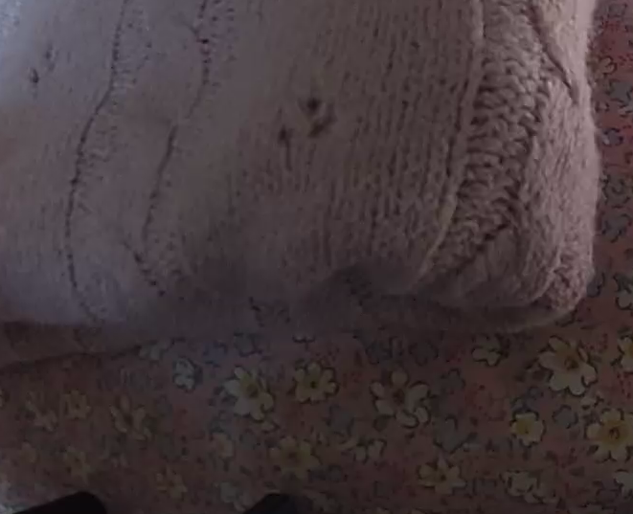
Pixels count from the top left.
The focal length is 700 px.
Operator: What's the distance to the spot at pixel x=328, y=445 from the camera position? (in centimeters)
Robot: 14.9 centimeters, roughly.
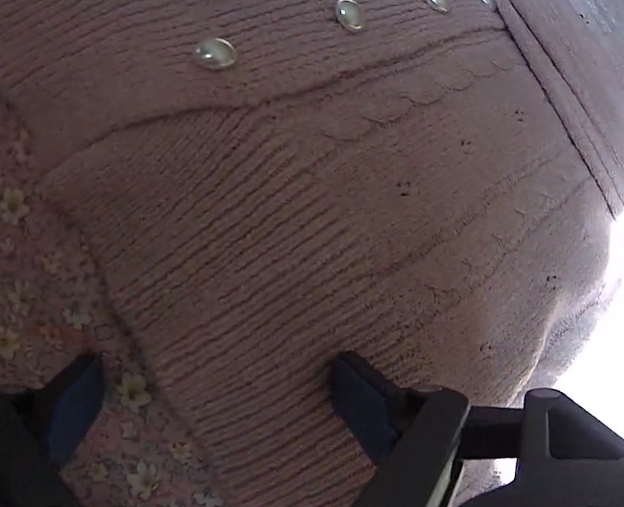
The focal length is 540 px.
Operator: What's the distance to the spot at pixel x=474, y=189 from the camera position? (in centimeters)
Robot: 20.0 centimeters, roughly.
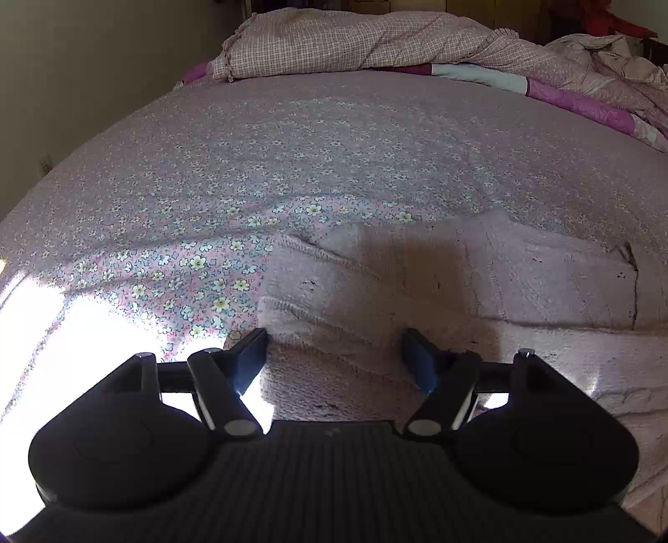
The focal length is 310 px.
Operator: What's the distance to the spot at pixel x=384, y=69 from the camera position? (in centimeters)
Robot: 70.2 centimeters, roughly.
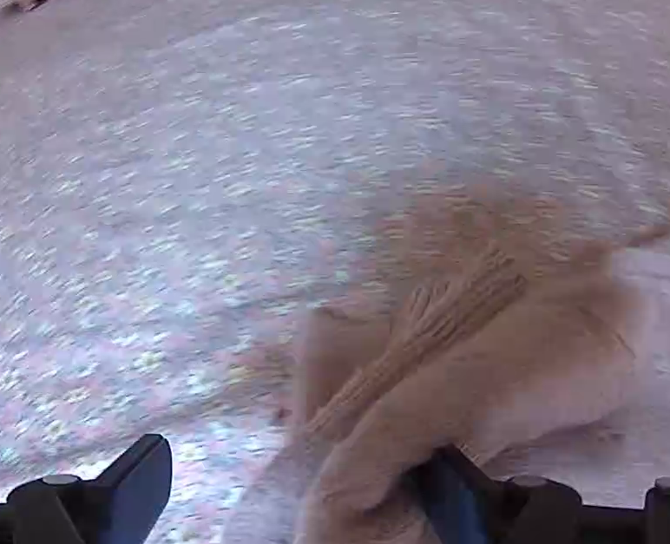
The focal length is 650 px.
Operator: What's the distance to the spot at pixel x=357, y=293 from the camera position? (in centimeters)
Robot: 27.4 centimeters, roughly.
